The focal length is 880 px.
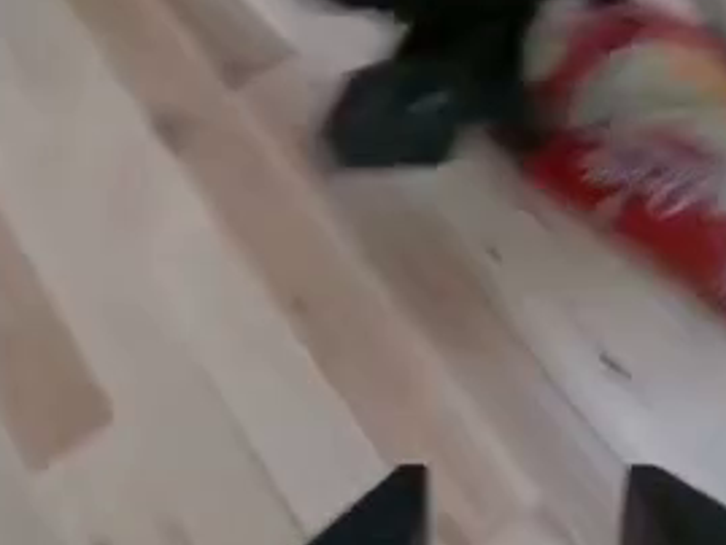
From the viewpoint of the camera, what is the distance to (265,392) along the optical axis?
14.64 inches

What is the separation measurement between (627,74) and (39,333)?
29.8 cm

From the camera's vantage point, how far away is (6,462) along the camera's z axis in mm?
402

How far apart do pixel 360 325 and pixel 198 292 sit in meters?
0.082

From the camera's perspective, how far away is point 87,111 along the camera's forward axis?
482 mm

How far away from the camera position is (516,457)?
32.8 centimetres

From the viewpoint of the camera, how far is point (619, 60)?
15.46 inches

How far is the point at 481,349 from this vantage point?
0.353 meters

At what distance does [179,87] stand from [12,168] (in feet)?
0.323

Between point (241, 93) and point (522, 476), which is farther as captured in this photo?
point (241, 93)

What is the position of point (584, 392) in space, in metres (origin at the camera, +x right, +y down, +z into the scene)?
(0.087, 0.047, 0.333)

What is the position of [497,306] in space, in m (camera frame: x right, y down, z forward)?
(0.057, 0.014, 0.361)

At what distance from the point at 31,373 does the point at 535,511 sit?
0.246m

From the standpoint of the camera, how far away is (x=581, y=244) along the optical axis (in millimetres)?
365

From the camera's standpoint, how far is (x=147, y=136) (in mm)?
462

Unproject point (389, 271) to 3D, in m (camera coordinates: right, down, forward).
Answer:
(0.013, 0.000, 0.383)

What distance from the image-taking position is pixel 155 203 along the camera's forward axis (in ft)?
1.446

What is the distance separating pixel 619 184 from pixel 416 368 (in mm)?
116

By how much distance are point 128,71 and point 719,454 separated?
0.356 metres
